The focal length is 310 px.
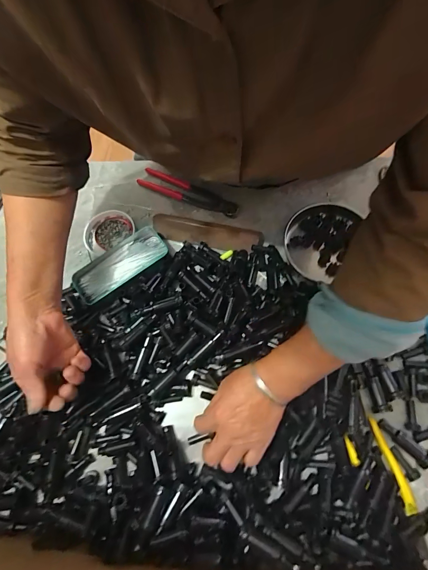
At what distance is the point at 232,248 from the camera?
506 millimetres

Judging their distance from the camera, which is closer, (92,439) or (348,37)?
(348,37)

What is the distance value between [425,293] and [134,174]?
527mm

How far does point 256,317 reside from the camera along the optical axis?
450 mm

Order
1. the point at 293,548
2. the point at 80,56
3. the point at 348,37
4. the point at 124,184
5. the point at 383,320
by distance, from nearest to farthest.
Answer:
the point at 348,37
the point at 80,56
the point at 383,320
the point at 293,548
the point at 124,184

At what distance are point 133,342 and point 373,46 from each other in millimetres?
395

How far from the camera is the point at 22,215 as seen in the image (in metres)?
0.359

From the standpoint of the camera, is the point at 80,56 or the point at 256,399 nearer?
the point at 80,56

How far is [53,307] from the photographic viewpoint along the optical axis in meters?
0.374

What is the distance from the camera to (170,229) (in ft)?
1.713

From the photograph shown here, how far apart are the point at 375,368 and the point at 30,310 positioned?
0.450m

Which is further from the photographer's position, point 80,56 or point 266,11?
point 80,56

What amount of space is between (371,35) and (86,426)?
19.37 inches

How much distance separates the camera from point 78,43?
0.191 m

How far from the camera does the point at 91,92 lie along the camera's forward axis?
225 millimetres

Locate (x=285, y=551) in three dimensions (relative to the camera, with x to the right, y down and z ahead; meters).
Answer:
(0.075, 0.280, 0.320)

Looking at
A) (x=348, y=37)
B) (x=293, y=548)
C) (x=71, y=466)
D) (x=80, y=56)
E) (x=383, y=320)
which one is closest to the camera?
(x=348, y=37)

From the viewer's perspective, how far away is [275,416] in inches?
13.59

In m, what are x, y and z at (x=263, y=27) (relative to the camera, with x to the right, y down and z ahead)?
(0.028, -0.148, 0.175)

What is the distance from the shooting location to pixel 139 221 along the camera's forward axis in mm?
557

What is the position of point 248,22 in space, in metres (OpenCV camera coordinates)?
(0.020, -0.150, 0.175)

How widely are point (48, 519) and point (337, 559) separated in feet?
1.119

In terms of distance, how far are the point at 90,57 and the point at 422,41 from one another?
0.628ft
